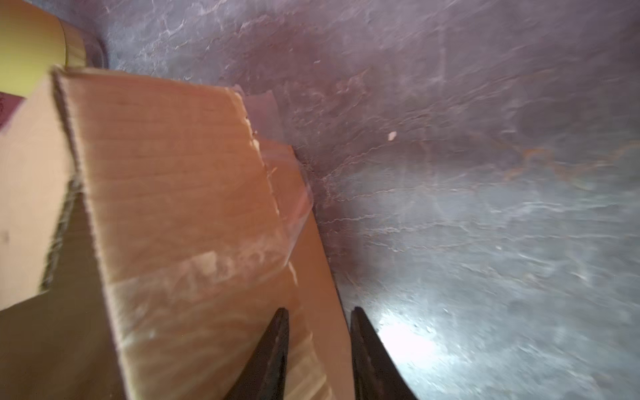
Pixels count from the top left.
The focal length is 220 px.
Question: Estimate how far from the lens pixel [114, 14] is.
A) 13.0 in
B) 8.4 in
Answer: A

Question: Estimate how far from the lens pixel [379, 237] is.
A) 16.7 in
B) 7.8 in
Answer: B

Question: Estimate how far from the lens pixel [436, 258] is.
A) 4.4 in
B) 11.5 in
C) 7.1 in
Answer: C

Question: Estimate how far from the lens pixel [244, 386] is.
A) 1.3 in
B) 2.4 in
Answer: B

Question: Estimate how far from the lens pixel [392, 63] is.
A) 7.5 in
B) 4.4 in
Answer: A

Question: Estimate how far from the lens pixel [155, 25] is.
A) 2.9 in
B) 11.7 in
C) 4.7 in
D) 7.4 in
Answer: B

